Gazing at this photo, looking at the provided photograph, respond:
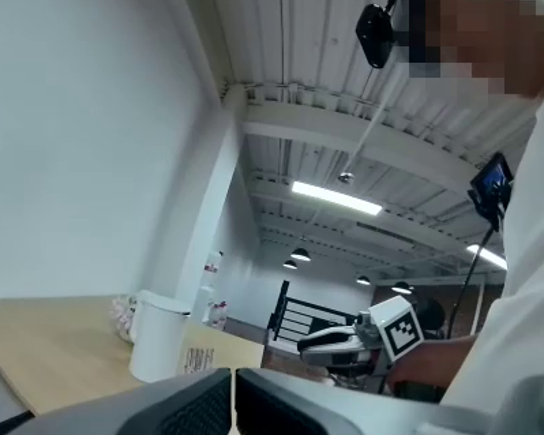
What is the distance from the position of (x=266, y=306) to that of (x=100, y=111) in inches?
177.15

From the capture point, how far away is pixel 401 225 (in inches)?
151.06

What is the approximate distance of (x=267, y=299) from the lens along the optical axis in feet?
14.540

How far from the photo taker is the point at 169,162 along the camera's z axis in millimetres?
1406

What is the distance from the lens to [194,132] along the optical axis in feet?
5.484

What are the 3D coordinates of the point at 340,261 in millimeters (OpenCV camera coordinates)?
(1600, 964, 4749)

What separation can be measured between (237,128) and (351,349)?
2172mm

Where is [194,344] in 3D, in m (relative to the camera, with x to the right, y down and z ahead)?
(-0.320, 0.546, 0.731)

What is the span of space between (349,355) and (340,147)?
7.390ft

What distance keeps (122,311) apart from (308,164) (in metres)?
3.100

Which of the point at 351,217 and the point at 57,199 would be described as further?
the point at 351,217

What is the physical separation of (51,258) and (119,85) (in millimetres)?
918

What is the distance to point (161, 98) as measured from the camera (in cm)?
116.4

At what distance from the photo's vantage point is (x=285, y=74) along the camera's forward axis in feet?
6.240

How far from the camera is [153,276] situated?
1406mm

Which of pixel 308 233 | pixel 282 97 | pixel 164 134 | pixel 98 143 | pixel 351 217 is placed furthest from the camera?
pixel 308 233

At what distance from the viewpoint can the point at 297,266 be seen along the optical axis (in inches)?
184.24

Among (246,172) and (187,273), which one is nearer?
(187,273)

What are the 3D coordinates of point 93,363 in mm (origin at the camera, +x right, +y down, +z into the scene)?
(-464, 378, 323)

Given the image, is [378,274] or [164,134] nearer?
[164,134]

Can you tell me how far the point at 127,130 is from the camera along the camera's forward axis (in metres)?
0.939

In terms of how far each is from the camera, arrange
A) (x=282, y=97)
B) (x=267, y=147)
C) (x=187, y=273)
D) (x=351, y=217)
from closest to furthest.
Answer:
(x=187, y=273) → (x=282, y=97) → (x=267, y=147) → (x=351, y=217)

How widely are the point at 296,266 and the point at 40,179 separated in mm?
4565
